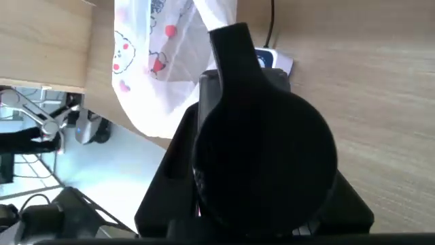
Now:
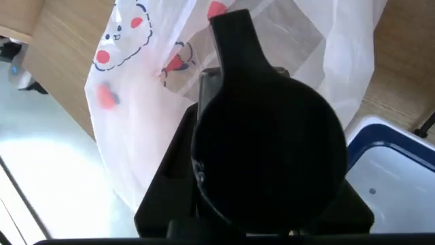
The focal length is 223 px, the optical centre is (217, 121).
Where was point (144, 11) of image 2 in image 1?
[127, 40]
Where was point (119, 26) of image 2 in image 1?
[119, 50]
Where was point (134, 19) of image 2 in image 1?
[124, 44]
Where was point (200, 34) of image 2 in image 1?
[166, 45]
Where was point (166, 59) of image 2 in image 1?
[148, 63]
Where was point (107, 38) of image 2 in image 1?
[115, 57]
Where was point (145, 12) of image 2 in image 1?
[128, 40]
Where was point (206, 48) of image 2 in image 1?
[171, 51]
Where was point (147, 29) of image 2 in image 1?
[132, 48]
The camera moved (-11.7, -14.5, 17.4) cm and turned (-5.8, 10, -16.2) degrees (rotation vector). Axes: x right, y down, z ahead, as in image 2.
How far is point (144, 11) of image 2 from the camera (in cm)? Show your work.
In image 1: (127, 40)
Lens distortion: small
Without the rotation = (127, 40) rotated by (5.8, -10, 16.2) degrees = (107, -26)
Disparity in x = 107 - 144 = -37 px
Pixels from centre = 107 - 217 = -110 px
Depth = (focal length · move right - pixels from centre · move ahead) / disparity = (223 · (-11.7) - (-110) · 17.4) / (-37) = (-2609.1 - (-1914)) / (-37) = -695.1 / (-37) = 18.8 cm
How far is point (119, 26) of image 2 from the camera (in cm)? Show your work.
In image 1: (119, 50)
Lens distortion: small
Without the rotation = (119, 50) rotated by (5.8, -10, 16.2) degrees = (94, -18)
Disparity in y = -18 - 26 = -44 px
Pixels from centre = -18 - 121 = -139 px
Depth = (focal length · move down - pixels from centre · move ahead) / disparity = (223 · (-14.5) - (-139) · 17.4) / (-44) = (-3233.5 - (-2418.6)) / (-44) = -814.9 / (-44) = 18.5 cm
